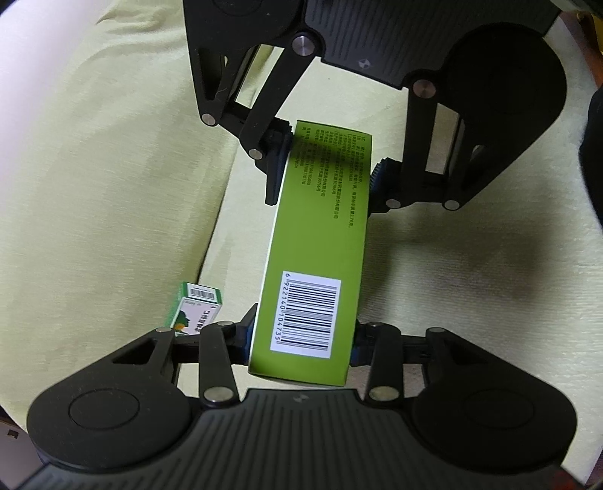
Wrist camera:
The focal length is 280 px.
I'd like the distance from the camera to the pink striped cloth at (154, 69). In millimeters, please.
I can't tell, because I don't see any pink striped cloth.

Point to the long green carton, then give the depth in millimeters.
(316, 241), 103 mm

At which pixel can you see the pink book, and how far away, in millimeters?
The camera can't see the pink book from here.

Say which is more distant from the camera: the point at (398, 28) or the point at (209, 172).
I'd go with the point at (209, 172).

